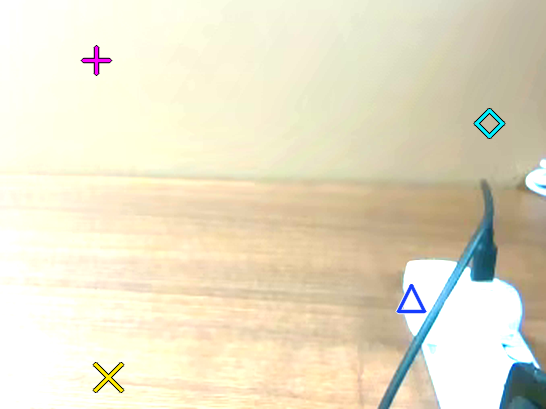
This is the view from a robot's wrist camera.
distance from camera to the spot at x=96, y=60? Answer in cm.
57.2
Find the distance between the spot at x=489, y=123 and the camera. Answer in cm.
60.3
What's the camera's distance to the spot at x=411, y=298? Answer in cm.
40.7
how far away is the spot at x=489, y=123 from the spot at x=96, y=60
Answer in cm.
45.0
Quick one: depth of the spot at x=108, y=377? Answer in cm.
34.1
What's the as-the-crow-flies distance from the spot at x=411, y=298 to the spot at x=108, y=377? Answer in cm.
22.8
